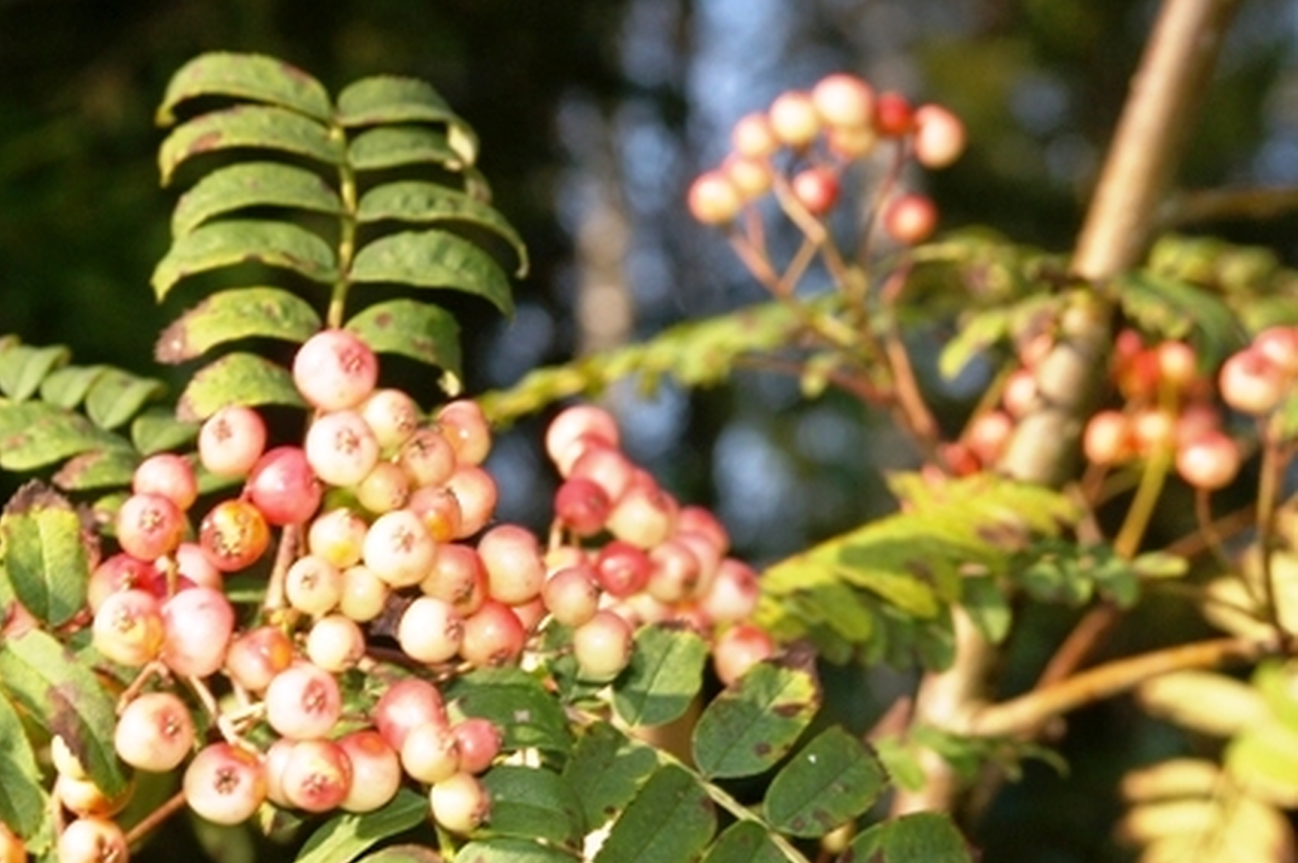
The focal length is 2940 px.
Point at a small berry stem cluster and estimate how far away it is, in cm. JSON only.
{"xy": [828, 159], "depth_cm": 51.4}
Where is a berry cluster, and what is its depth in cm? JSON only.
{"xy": [366, 603], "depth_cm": 32.3}
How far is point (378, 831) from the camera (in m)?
0.314
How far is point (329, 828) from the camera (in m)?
0.319
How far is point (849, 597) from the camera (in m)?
0.390
